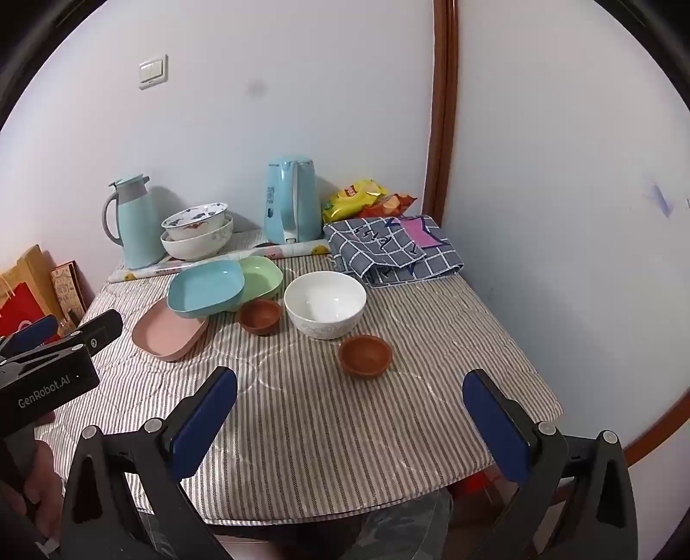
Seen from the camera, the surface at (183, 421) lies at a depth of 0.064 m.
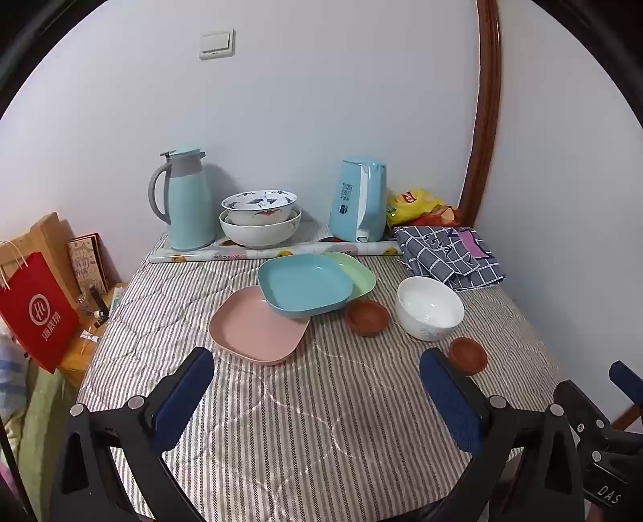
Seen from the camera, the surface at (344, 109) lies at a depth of 0.533 m.
